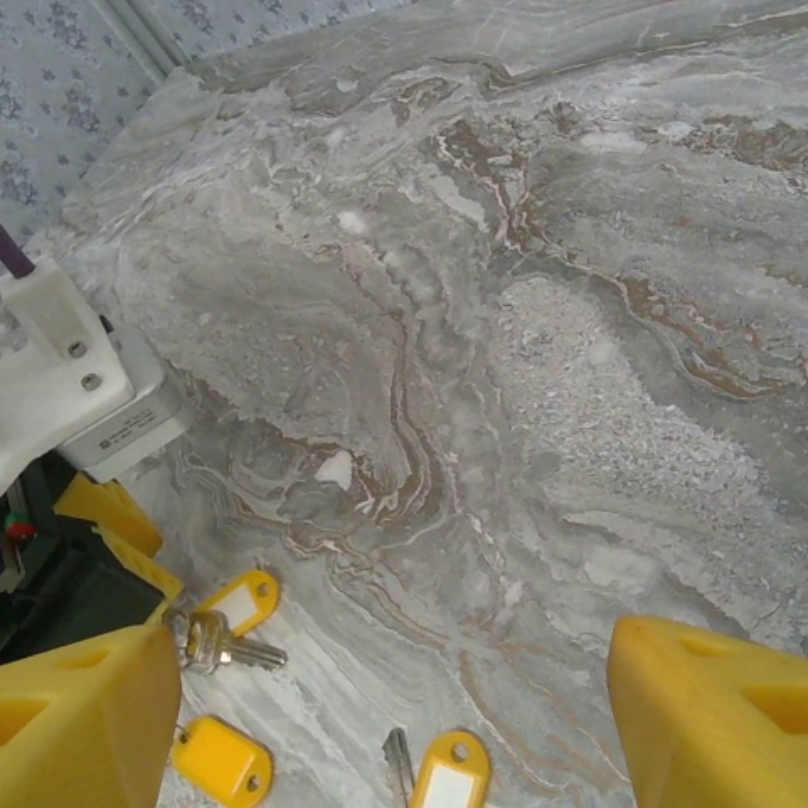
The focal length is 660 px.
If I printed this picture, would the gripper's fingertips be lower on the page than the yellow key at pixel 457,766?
no

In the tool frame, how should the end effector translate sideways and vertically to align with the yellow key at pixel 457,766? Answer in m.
right 0.022 meters and down 0.121 meters

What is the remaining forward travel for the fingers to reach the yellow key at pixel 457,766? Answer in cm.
7.0 centimeters

